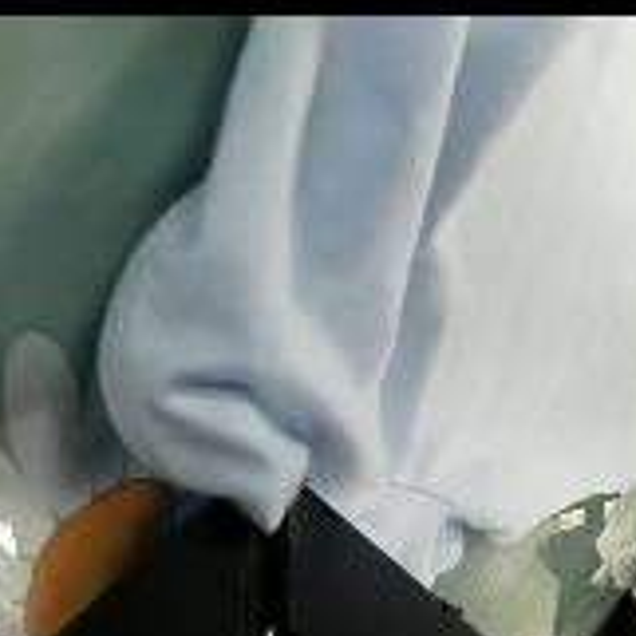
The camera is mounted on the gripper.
- Tell me the distance between the camera and the point at [235, 195]. Measure in cm.
- 15.7 cm.
- Next: depth of the point at [136, 515] minus depth of the point at [53, 195]. Measure in cm.
- 4.7 cm.
- Guess how far the point at [333, 69] is from the lens. Measure in cm.
- 17.1 cm.
